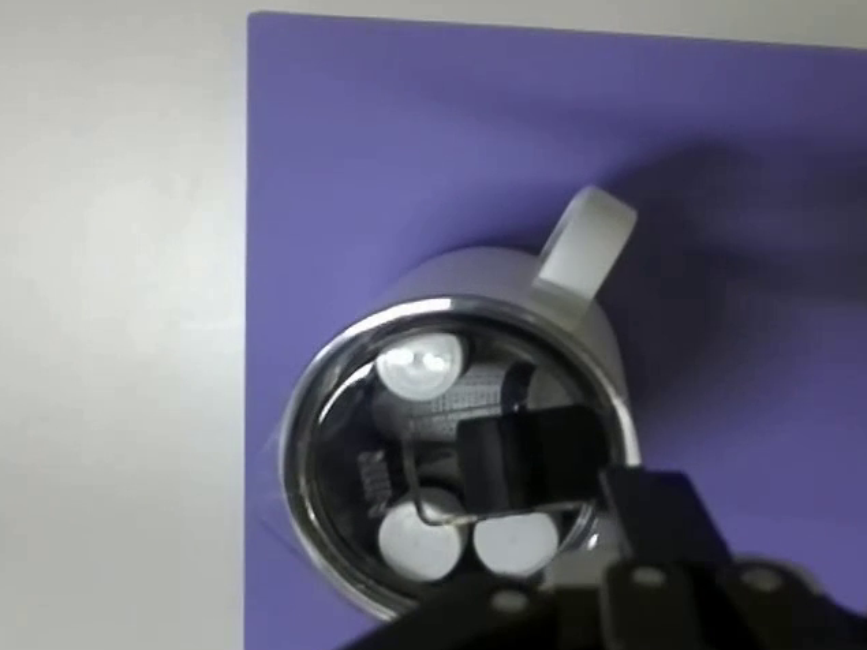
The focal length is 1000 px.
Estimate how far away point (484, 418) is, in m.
0.23
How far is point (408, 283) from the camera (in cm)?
28.1
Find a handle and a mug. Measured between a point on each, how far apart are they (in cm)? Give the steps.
Handle: at (594, 225), depth: about 23.5 cm
Mug: at (497, 301), depth: about 22.3 cm
Difference in the image plane: about 3.0 cm
Depth difference = 23.5 - 22.3 = 1.2 cm
Total distance = sqrt(difference in the image plane^2 + depth difference^2) = sqrt(3.0^2 + 1.2^2) = 3.2 cm
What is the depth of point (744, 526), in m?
0.34
